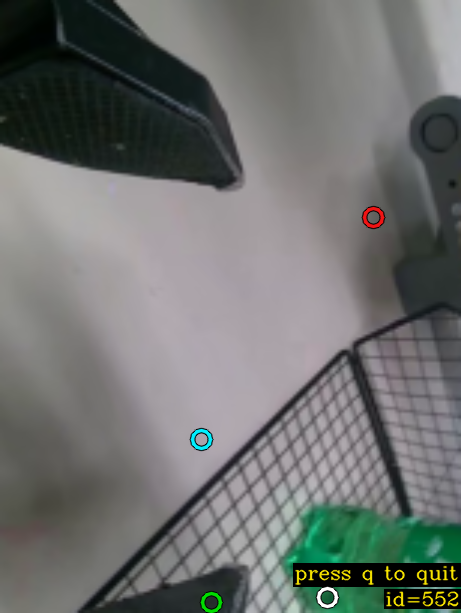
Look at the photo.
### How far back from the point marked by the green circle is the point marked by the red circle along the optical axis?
285 millimetres

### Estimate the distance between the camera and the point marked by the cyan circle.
248 millimetres

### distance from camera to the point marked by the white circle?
266 millimetres

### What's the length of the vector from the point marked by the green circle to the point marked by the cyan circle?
162 millimetres

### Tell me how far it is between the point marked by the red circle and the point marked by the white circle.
238 millimetres

